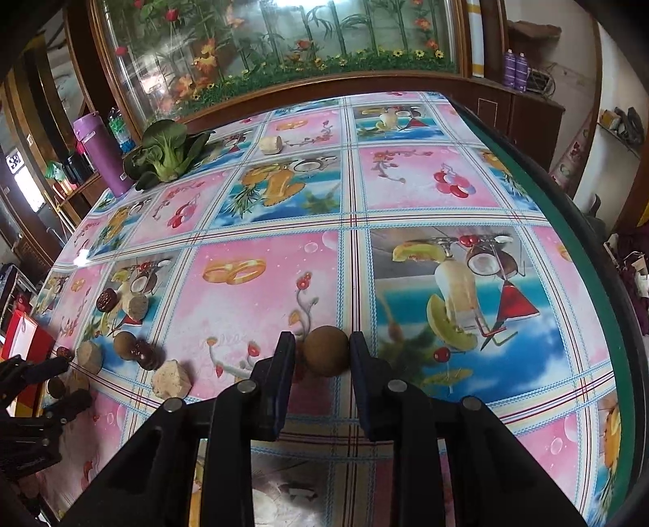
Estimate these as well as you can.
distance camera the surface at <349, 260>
It's 0.167 m away.
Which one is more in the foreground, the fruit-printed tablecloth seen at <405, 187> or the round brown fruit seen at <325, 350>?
The round brown fruit, I think.
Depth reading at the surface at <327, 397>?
About 0.115 m from the camera.
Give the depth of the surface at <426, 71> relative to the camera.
Estimated at 0.802 m.
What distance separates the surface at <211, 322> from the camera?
Looks like 0.155 m.
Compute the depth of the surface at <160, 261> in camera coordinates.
Roughly 0.209 m from the viewpoint.
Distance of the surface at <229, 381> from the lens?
It's roughly 0.128 m from the lens.
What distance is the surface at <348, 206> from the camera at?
It's roughly 0.203 m from the lens.
